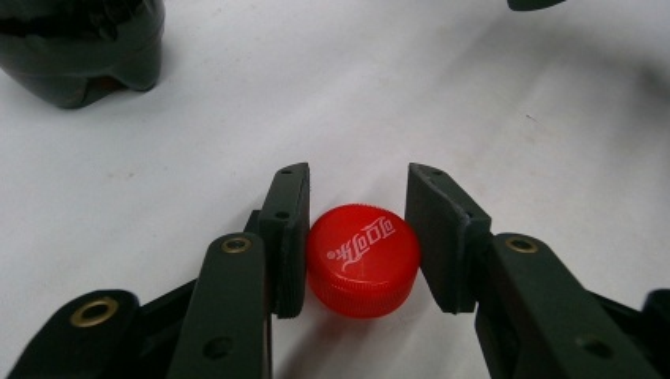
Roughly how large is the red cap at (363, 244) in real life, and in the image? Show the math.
Physical span ≈ 2.8 cm
Edges: (363, 204), (363, 318)
Apparent span = 318 - 204 = 114 px
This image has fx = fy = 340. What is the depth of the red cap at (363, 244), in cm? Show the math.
Distance from the camera = focal length * physical span / apparent span = 340 * 2.8 / 114 = 8.4 cm
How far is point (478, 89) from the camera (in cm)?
17.1
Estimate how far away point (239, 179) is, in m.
0.124
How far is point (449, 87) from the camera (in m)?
0.168
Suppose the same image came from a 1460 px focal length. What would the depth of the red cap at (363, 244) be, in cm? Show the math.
Distance from the camera = focal length * physical span / apparent span = 1460 * 2.8 / 114 = 35.9 cm
